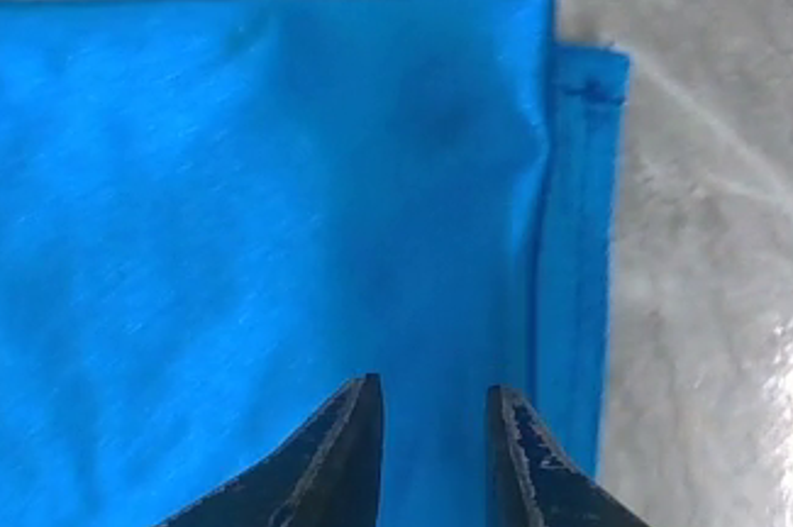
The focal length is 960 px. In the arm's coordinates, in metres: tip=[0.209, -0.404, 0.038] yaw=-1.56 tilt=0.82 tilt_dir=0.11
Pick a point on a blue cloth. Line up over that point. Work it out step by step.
Blue cloth: pixel (37, 259)
Going straight down, the gripper lands at: (448, 390)
Offset right in the picture ≈ -0.073 m
Offset up in the picture ≈ 0.022 m
Picture right, in the arm's axes = (cos(yaw), sin(yaw)) = (cos(-1.56), sin(-1.56)) = (0.011, -1.000)
Picture up, in the arm's axes = (-sin(yaw), cos(yaw)) = (1.000, 0.011)
Move = offset right × picture right + offset up × picture up = -0.073 × (0.011, -1.000) + 0.022 × (1.000, 0.011) = (0.021, 0.073) m
Target = tip + move = (0.209, -0.404) + (0.021, 0.073) = (0.230, -0.331) m
Distance to move = √(0.021² + 0.073²) = 0.076 m
Already lined up (within 0.02 m)? 0.076 ≥ 0.02, so no
